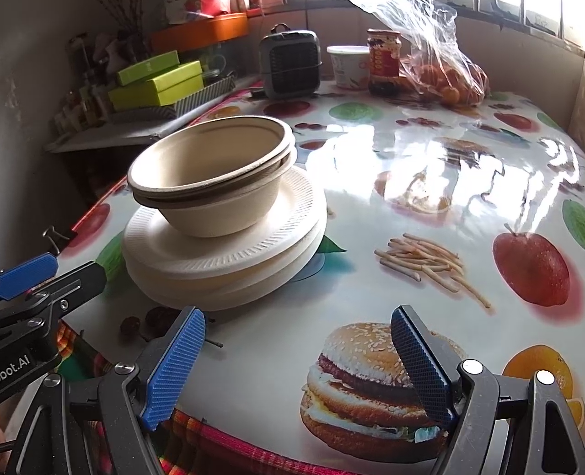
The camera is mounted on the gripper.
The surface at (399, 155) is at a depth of 0.303 m.
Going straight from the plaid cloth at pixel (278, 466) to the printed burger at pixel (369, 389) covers 0.065 m.
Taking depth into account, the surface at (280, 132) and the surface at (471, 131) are 0.324 m apart.
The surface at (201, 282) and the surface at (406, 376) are 0.133 m apart.
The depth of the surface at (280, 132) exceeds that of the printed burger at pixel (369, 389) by 0.079 m.
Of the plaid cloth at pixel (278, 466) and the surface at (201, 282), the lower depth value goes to the plaid cloth at pixel (278, 466).
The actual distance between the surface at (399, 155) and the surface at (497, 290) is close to 0.196 m.
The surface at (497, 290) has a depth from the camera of 0.162 m.
